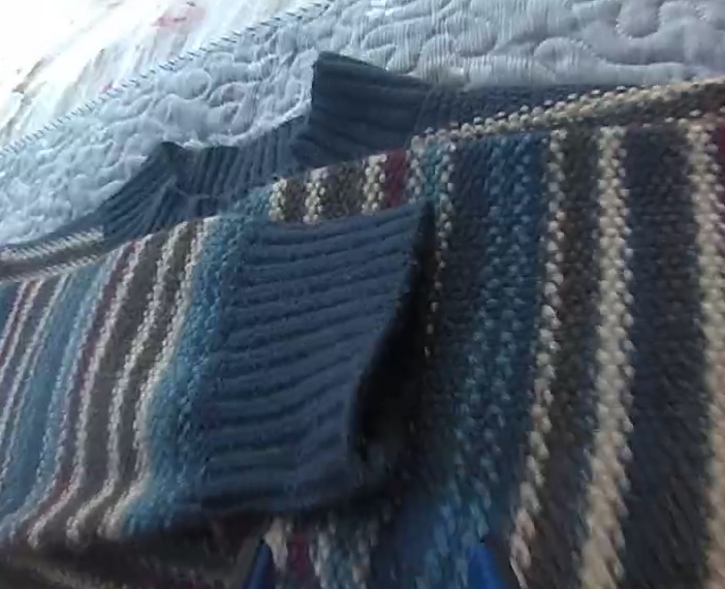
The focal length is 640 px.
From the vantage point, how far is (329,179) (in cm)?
23.1

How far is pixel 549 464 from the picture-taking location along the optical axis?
0.141 meters

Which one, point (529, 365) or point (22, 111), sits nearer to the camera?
point (529, 365)

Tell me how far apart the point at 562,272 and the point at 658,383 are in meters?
0.043

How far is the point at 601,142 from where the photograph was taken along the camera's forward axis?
177 mm

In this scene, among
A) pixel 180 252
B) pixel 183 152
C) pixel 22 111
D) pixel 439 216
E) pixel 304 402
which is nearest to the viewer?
pixel 304 402

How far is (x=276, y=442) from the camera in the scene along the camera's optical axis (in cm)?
17.2

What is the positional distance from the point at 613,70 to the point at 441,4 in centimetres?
9.9

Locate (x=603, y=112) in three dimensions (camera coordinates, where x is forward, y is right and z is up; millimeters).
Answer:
(192, 78, 62)

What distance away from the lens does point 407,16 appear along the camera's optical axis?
0.285 meters

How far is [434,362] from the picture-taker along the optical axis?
0.564 feet

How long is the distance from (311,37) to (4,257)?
9.57 inches

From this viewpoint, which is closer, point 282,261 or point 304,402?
point 304,402

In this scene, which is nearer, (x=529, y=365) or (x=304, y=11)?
(x=529, y=365)

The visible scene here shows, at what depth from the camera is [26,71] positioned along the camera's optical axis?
55.8 cm

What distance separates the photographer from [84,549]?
0.205 m

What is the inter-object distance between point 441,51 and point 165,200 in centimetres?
15.0

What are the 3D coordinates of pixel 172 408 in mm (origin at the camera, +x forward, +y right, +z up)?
(199, -62, -36)

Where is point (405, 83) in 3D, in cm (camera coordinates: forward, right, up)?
(23.6, 1.6, 8.2)

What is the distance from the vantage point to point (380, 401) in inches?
6.31

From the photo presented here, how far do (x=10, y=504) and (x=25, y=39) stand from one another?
23.88 inches

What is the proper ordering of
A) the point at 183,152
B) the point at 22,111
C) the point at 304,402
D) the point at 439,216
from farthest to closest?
the point at 22,111
the point at 183,152
the point at 439,216
the point at 304,402

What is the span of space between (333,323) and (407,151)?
7.3 centimetres
